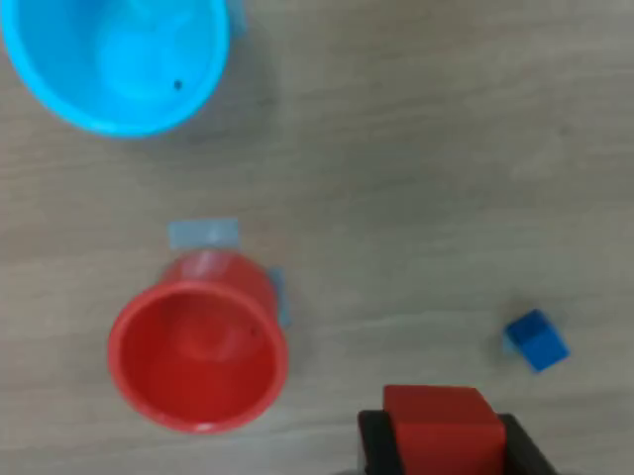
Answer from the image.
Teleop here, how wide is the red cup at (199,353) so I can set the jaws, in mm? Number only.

103

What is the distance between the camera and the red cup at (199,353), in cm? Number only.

39.4

